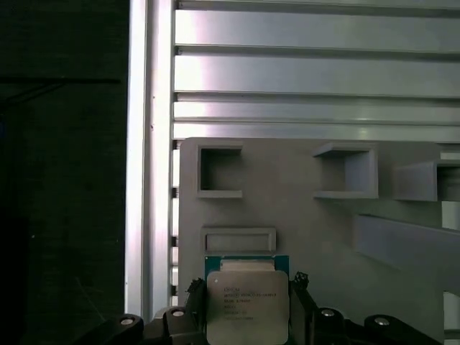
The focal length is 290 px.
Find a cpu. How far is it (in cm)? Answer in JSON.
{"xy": [249, 297], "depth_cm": 14.7}
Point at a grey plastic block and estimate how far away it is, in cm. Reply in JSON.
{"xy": [316, 237], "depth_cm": 23.1}
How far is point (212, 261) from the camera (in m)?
0.162
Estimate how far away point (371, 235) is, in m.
0.208
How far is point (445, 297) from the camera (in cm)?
24.0
